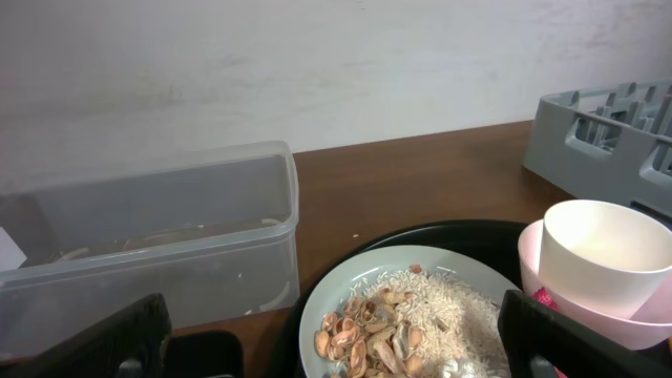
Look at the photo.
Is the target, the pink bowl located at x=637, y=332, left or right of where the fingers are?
My answer: right.
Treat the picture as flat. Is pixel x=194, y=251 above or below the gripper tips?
In the picture, pixel x=194, y=251 is above the gripper tips.
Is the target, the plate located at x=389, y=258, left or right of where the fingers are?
My answer: right.
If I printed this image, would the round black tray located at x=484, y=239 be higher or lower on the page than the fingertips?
In the image, the round black tray located at x=484, y=239 appears higher than the fingertips.
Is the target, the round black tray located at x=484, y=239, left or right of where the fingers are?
My answer: right.
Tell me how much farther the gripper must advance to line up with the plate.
20.0 cm in the pointing direction.
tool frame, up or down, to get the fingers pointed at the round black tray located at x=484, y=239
Move the gripper down.
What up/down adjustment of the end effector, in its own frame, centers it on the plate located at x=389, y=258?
The gripper's vertical error to the plate located at x=389, y=258, expressed in its own frame, is 13.5 cm down.
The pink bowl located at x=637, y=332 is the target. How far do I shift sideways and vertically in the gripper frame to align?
Go 19.9 cm to the right and 11.0 cm down.
